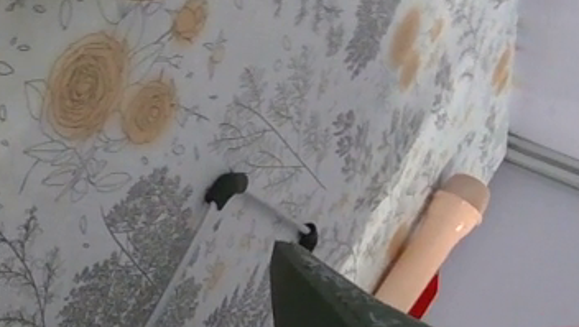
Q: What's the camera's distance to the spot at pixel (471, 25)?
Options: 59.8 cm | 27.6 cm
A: 59.8 cm
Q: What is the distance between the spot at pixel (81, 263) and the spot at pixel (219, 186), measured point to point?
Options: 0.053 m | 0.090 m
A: 0.090 m
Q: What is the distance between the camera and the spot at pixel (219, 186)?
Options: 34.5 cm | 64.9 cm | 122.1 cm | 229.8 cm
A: 34.5 cm
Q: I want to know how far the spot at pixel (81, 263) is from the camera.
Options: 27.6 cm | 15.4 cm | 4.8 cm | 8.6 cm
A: 27.6 cm
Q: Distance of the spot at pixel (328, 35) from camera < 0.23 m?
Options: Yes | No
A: No
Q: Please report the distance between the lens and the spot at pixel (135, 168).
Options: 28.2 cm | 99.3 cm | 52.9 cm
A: 28.2 cm
